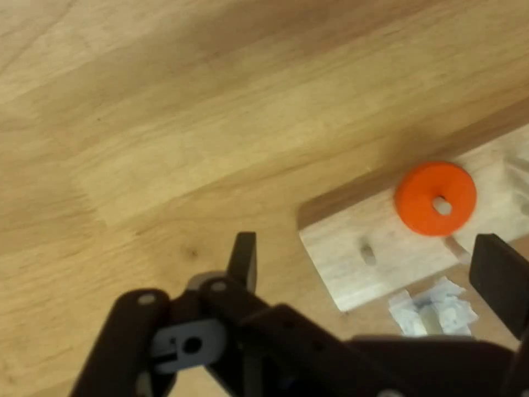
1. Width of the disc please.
about 3.7 cm
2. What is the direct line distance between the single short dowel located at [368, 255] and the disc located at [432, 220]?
about 3.7 cm
